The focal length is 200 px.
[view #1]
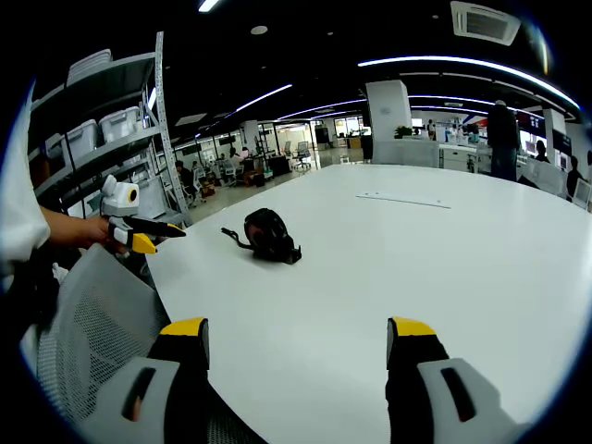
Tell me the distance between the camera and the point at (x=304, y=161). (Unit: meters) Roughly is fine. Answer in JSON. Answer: {"estimate_m": 4.96}
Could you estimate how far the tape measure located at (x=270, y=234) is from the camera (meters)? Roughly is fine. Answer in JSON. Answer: {"estimate_m": 0.32}
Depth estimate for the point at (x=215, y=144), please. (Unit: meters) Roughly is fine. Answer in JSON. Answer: {"estimate_m": 4.92}
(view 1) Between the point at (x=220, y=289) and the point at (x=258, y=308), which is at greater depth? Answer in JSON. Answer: {"estimate": "point at (x=220, y=289)"}
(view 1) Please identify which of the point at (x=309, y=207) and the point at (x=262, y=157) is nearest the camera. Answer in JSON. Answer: {"estimate": "point at (x=309, y=207)"}
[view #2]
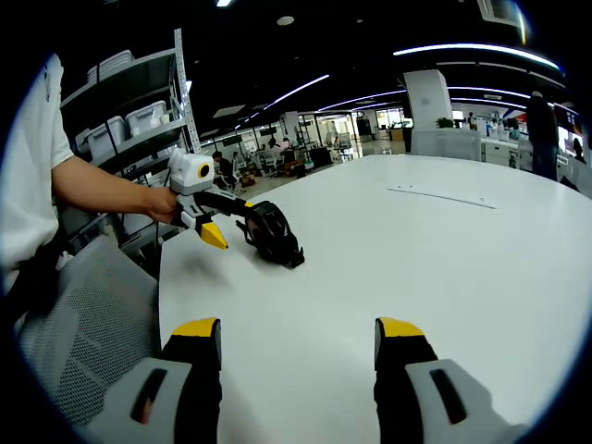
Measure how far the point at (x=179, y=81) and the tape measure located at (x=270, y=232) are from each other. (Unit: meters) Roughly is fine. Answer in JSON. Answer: {"estimate_m": 1.14}
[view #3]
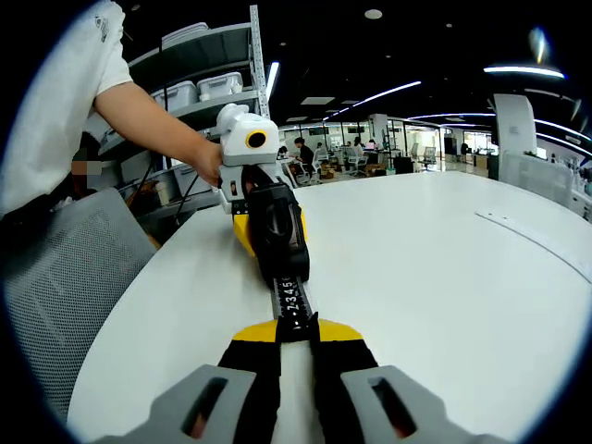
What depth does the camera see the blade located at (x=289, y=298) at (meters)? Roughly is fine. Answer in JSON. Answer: {"estimate_m": 0.14}
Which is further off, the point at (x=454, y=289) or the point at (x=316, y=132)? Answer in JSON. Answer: {"estimate": "point at (x=316, y=132)"}
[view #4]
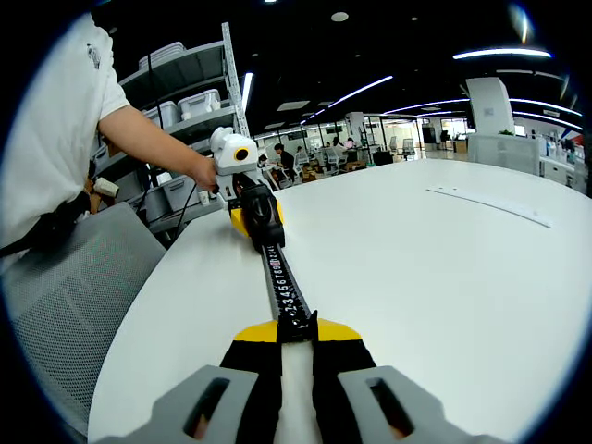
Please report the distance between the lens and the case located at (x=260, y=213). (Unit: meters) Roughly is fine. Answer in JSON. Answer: {"estimate_m": 0.24}
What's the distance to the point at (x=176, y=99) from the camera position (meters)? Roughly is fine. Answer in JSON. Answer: {"estimate_m": 1.25}
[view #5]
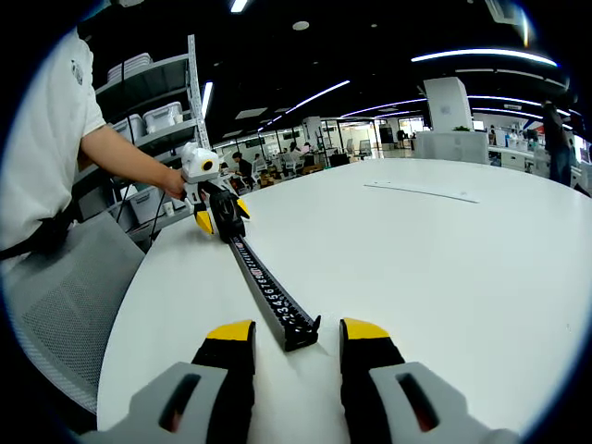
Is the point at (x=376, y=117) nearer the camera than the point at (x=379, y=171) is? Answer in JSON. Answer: {"estimate": false}
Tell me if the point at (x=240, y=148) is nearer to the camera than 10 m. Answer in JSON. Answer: {"estimate": true}
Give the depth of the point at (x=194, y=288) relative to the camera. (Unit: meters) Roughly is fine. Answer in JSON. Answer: {"estimate_m": 0.21}
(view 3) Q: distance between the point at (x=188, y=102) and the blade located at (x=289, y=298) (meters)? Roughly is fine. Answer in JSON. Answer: {"estimate_m": 1.34}
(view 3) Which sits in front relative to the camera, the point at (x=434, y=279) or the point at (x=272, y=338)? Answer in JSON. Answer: {"estimate": "point at (x=272, y=338)"}
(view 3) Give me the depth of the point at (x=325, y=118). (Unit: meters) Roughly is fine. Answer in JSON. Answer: {"estimate_m": 5.11}
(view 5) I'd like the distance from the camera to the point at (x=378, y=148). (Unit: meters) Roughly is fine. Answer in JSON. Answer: {"estimate_m": 4.94}
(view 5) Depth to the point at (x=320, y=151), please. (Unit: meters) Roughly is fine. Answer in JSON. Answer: {"estimate_m": 5.12}
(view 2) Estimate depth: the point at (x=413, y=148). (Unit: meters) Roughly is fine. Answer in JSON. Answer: {"estimate_m": 0.93}
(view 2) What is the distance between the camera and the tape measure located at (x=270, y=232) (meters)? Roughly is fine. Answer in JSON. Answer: {"estimate_m": 0.27}
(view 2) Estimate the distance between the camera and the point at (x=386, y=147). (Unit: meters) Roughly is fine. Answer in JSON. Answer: {"estimate_m": 4.74}
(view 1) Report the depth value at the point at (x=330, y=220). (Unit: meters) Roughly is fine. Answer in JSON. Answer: {"estimate_m": 0.46}
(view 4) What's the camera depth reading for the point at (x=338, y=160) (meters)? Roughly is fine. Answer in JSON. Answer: {"estimate_m": 4.96}
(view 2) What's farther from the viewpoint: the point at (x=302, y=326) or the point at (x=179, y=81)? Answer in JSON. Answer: {"estimate": "point at (x=179, y=81)"}
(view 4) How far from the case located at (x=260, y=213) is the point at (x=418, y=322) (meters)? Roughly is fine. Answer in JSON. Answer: {"estimate_m": 0.21}
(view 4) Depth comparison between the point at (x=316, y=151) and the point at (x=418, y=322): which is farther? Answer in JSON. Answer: {"estimate": "point at (x=316, y=151)"}
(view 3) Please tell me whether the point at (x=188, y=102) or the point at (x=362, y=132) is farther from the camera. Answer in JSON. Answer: {"estimate": "point at (x=362, y=132)"}
